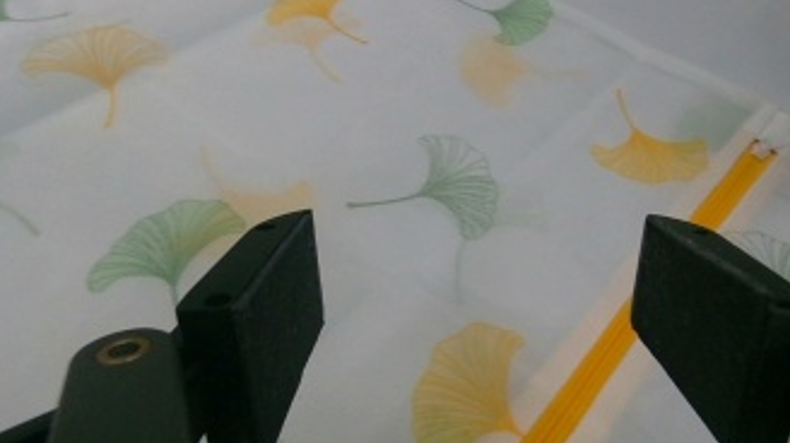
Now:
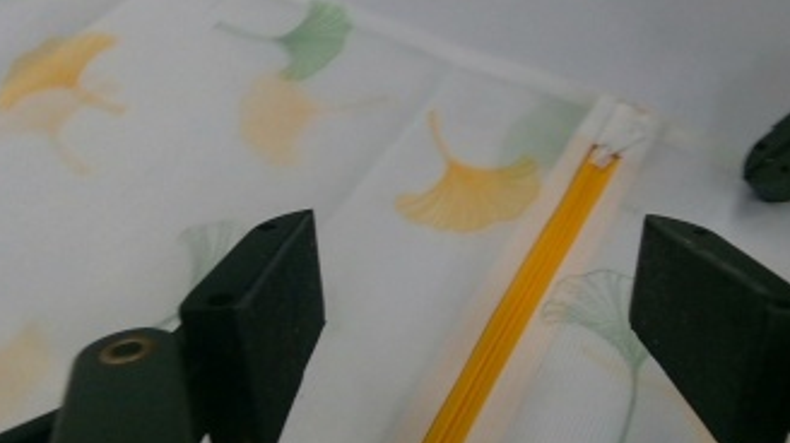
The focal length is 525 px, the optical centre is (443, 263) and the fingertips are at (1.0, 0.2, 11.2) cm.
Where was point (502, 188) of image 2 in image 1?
[676, 158]
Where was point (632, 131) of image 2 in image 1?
[789, 134]
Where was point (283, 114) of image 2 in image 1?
[496, 68]
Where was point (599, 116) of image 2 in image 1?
[761, 118]
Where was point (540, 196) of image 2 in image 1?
[708, 169]
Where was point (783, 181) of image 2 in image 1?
out of view
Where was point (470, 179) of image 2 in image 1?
[650, 145]
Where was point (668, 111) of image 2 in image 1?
out of view
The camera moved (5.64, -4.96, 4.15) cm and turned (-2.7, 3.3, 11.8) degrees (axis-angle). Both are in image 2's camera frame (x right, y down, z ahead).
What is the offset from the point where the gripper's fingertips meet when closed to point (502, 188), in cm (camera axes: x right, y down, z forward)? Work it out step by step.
Same point in image 1: (676, 158)
Lens distortion: small
With the camera's turn undone = (676, 158) rotated by (2.7, -3.3, -11.8) degrees = (615, 93)
Parallax in x = 615 - 502 = 113 px
Pixels from centre = 615 - 443 = 172 px
Depth = (focal length * move right - pixels from centre * move ahead) / parallax = (525 * 5.64 - 172 * 4.15) / 113 = (2961 - 713.8) / 113 = 2247.2 / 113 = 19.9 cm
Right of the camera = (x - centre x) * depth / focal length = (502 - 443) * 19.9 / 525 = 2.2 cm
Down from the camera = (y - centre y) * depth / focal length = (188 - 263) * 19.9 / 525 = -2.8 cm
Offset = (right, down, depth) - fingertips = (2.2, -2.8, 19.9) - (1.0, 0.2, 11.2) = (1.2, -3.0, 8.7) cm
Would closing now pinch that exact spot? no
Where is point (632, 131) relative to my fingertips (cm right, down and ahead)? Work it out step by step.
Same point in image 1: (789, 134)
Lens distortion: small
With the camera's turn undone = (789, 134) rotated by (2.7, -3.3, -11.8) degrees = (717, 48)
Parallax in x = 717 - 632 = 85 px
Pixels from centre = 717 - 443 = 274 px
Depth = (focal length * move right - pixels from centre * move ahead) / parallax = (525 * 5.64 - 274 * 4.15) / 85 = (2961 - 1137.1) / 85 = 1823.9 / 85 = 21.5 cm
Right of the camera = (x - centre x) * depth / focal length = (632 - 443) * 21.5 / 525 = 7.7 cm
Down from the camera = (y - centre y) * depth / focal length = (131 - 263) * 21.5 / 525 = -5.4 cm
Offset = (right, down, depth) - fingertips = (7.7, -5.4, 21.5) - (1.0, 0.2, 11.2) = (6.7, -5.6, 10.3) cm
Would closing now pinch that exact spot? no
